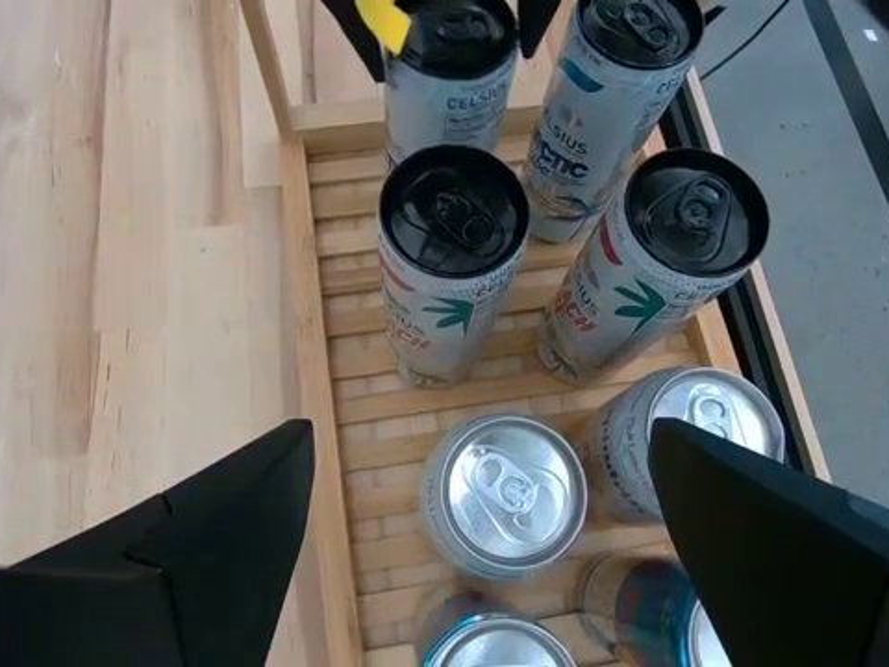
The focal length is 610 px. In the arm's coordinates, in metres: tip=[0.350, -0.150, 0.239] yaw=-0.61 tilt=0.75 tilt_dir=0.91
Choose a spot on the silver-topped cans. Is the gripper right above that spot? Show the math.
Silver-topped cans: at (504, 491)
Where the gripper would land: (444, 514)
Gap right in the picture: about 0.022 m
Gap up in the picture: about 0.008 m
Picture right, in the arm's axes = (cos(yaw), sin(yaw)) = (cos(-0.61), sin(-0.61)) = (0.820, -0.573)
Picture up, in the arm's axes = (-sin(yaw), cos(yaw)) = (0.573, 0.820)
Move = gap right * picture right + gap up * picture up = 0.022 * (0.820, -0.573) + 0.008 * (0.573, 0.820) = (0.023, -0.006) m
Target = tip + move = (0.350, -0.150) + (0.023, -0.006) = (0.373, -0.156) m
Length of the move = sqrt(0.023^2 + (-0.006)^2) = 0.024 m
Lined up (within 0.02 m)? 0.024 >= 0.02, so no
